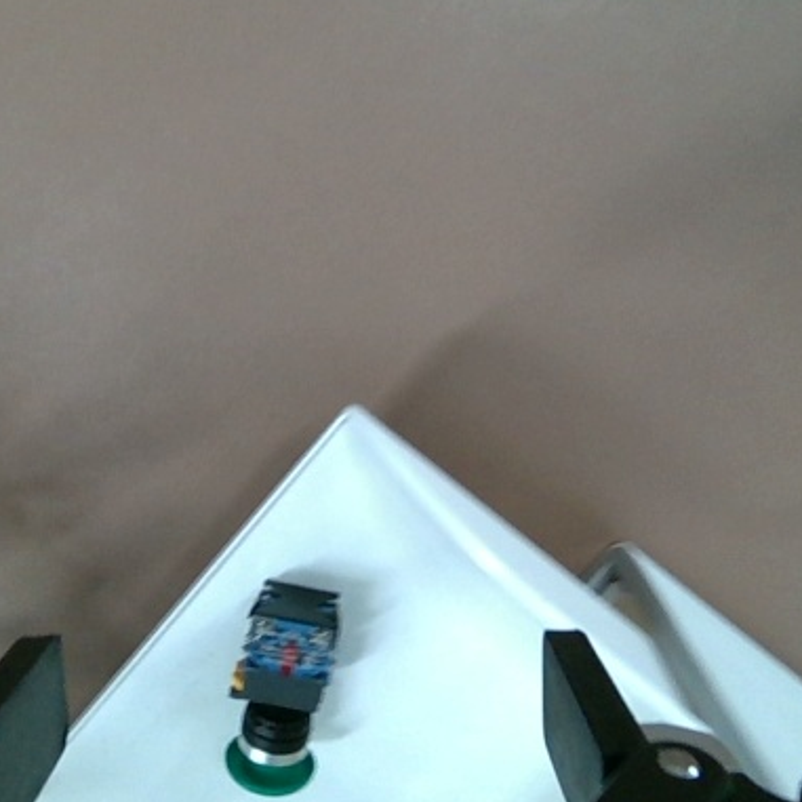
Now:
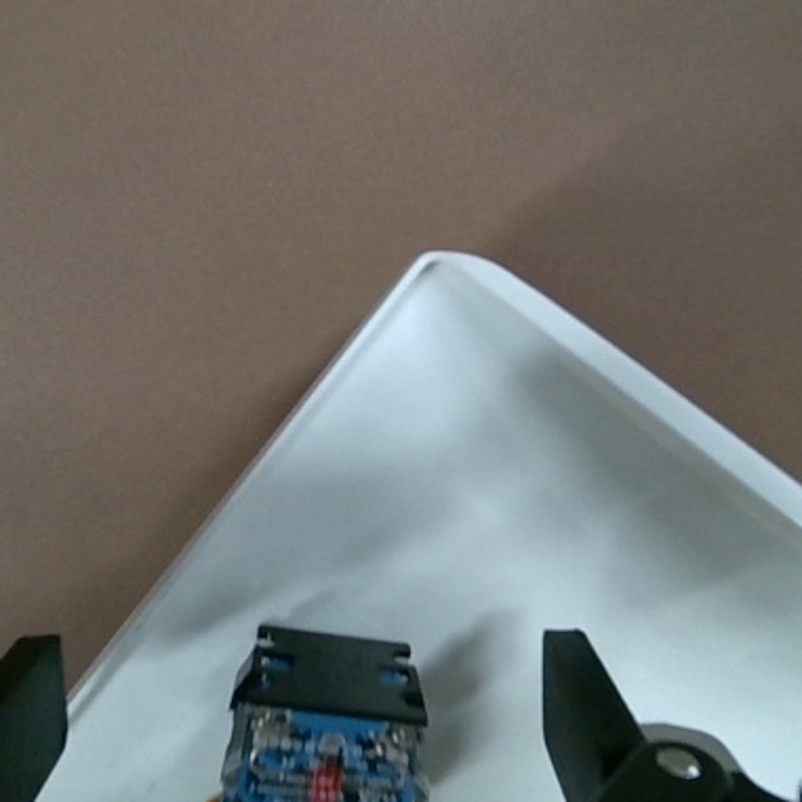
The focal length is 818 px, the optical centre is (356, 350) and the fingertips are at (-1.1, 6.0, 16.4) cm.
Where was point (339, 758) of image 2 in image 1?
[295, 641]
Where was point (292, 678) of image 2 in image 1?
[278, 605]
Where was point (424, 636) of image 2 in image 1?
[345, 588]
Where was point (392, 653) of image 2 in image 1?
[329, 597]
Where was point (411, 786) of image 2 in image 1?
[329, 656]
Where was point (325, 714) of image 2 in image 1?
[291, 622]
